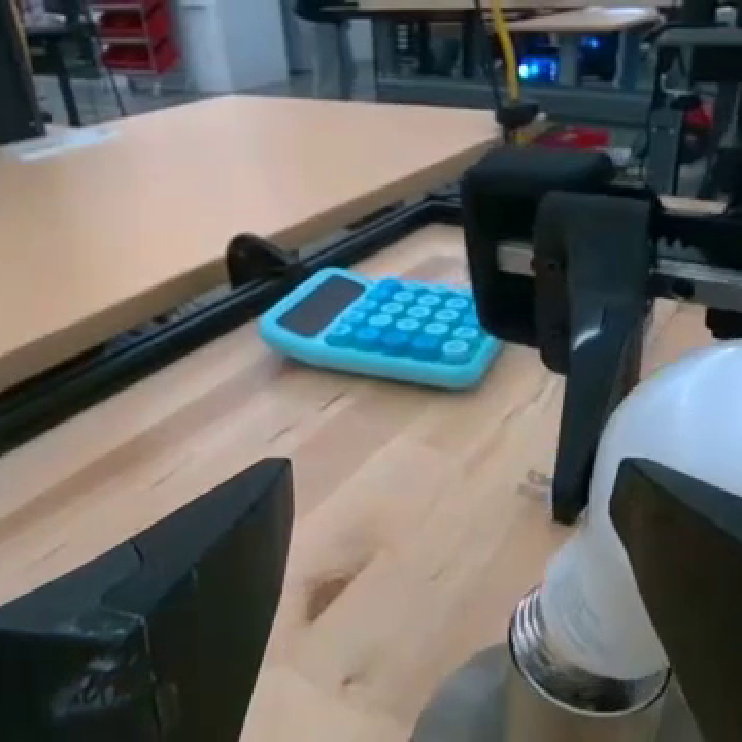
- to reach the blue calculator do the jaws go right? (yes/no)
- no
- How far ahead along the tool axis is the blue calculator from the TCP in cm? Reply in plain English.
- 32.2 cm from the fingertips.
